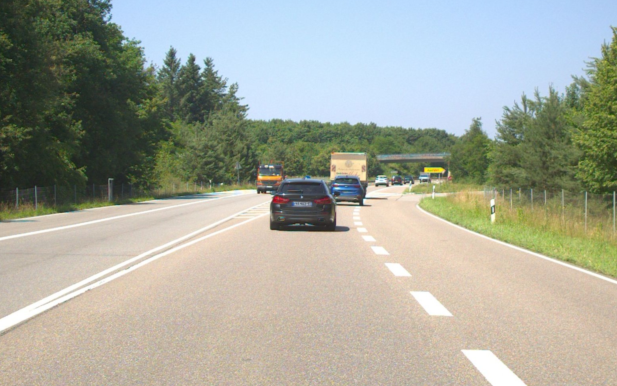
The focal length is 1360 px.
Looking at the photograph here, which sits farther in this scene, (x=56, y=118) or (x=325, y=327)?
(x=56, y=118)

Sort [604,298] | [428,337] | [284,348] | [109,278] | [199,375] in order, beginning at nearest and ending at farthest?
[199,375]
[284,348]
[428,337]
[604,298]
[109,278]

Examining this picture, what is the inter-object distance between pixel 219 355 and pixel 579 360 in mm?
3031

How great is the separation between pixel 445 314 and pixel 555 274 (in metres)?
7.32

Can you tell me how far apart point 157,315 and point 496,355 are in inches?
168

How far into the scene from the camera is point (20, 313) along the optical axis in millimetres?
14522

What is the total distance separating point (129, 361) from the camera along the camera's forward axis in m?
11.0

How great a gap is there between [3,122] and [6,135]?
116 centimetres

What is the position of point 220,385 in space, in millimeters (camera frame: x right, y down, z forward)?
(-633, 1373, 9781)

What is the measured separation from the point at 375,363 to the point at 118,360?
6.80ft

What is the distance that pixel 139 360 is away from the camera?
10970mm

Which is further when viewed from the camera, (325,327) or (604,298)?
(604,298)

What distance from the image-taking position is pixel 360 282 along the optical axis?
63.0ft

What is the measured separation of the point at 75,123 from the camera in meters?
75.3

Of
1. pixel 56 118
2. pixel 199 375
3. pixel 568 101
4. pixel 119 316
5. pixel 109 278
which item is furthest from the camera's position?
pixel 568 101

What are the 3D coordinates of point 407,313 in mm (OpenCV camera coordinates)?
(1088, 1317, 15009)

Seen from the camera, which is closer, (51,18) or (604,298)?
(604,298)

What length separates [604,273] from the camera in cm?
2214

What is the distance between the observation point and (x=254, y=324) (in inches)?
540

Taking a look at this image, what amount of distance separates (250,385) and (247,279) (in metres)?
9.81

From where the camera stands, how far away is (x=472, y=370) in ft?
35.0

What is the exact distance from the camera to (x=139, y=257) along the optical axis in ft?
80.4

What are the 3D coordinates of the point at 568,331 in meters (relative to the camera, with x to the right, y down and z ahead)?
(2.62, 1.39, 13.76)
